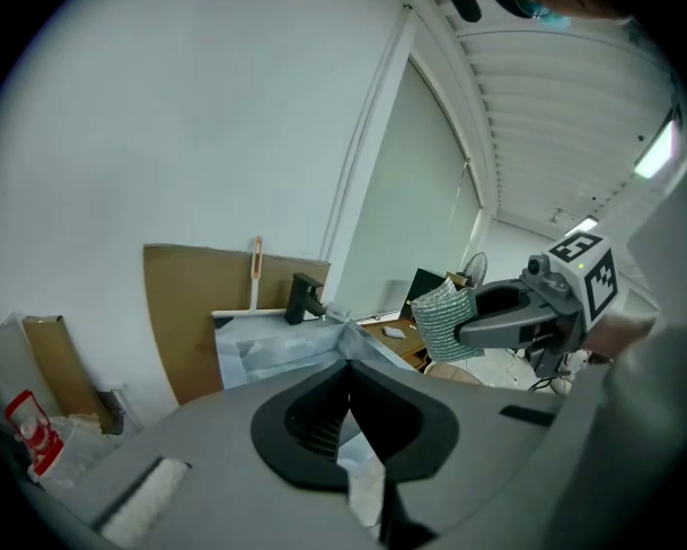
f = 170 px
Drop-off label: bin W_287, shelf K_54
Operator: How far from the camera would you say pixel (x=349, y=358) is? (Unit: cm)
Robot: 63.7 centimeters
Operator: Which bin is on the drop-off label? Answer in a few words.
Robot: Bin W_287
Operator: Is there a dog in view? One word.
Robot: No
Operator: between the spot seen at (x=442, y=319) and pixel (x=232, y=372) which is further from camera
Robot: pixel (x=232, y=372)
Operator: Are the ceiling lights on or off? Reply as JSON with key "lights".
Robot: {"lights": "on"}
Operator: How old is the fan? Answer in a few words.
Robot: Can't tell from the photo.
